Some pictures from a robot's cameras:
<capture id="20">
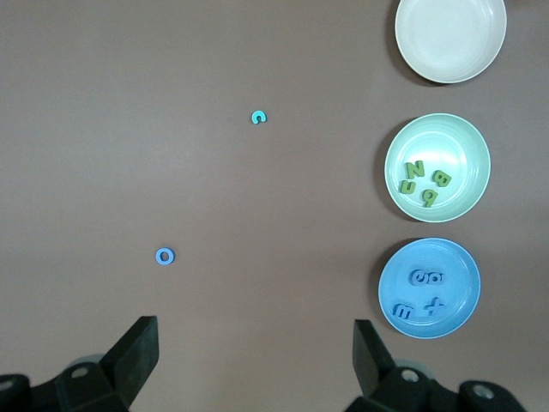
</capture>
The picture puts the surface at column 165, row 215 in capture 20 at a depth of 619 millimetres.
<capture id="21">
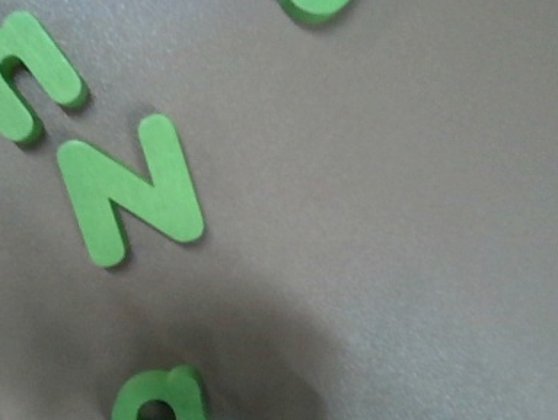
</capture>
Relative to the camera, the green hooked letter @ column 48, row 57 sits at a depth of 131 millimetres.
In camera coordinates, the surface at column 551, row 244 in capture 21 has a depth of 163 millimetres.
